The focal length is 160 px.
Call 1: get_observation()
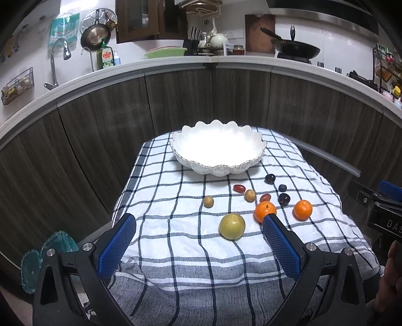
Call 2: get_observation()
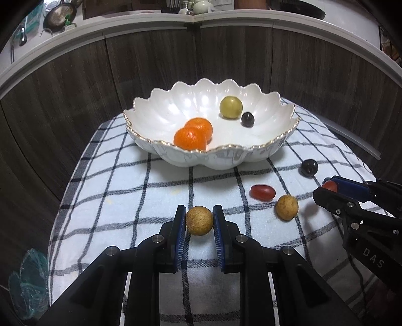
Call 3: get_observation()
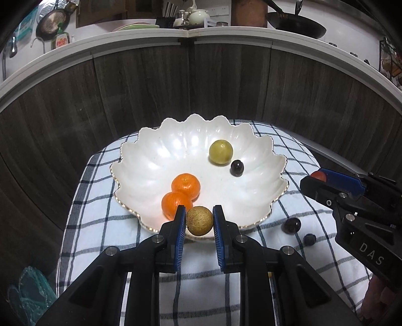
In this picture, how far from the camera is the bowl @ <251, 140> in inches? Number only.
11.7
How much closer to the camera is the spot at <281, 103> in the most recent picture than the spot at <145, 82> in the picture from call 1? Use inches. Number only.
3.8
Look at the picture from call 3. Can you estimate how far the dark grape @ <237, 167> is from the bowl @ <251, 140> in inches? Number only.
2.8
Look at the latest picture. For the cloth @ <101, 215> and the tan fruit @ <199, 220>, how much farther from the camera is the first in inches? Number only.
4.5
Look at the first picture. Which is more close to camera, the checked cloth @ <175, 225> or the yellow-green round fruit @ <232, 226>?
yellow-green round fruit
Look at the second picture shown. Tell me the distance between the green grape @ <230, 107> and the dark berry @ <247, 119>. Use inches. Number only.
1.6
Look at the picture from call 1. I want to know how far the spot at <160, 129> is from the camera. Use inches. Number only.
29.1
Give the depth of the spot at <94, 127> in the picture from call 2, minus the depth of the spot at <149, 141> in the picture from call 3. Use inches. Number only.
4.9
